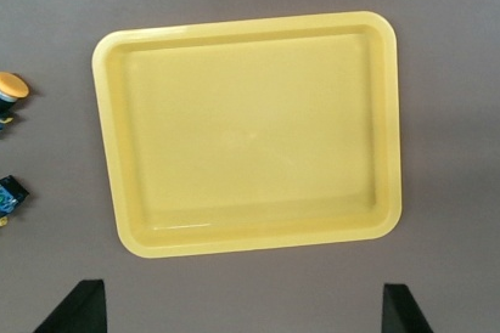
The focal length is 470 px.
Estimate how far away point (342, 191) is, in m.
0.578
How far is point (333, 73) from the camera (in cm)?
54.9
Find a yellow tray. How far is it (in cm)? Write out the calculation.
Pixel: (251, 131)
Opposite edges: (104, 147), (398, 122)
Apparent span = sqrt((398 - 104)**2 + (147 - 122)**2) = 295 px
True span ~ 33.5 cm
Distance = focal length * true span / apparent span = 470 * 33.5 / 295 = 53.4 cm
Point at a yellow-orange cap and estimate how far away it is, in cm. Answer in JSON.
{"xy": [7, 83], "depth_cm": 52.0}
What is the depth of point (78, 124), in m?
0.553
